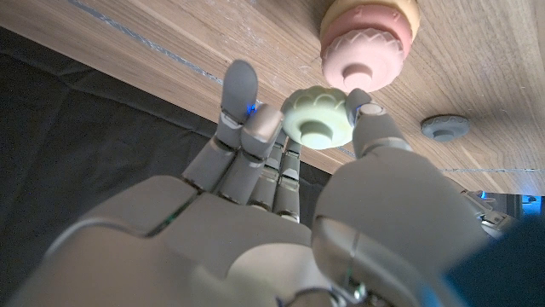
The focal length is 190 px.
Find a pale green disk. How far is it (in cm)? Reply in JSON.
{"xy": [318, 121], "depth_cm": 13.1}
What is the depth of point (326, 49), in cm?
18.5
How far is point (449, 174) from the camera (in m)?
0.52
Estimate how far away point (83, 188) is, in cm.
43.2
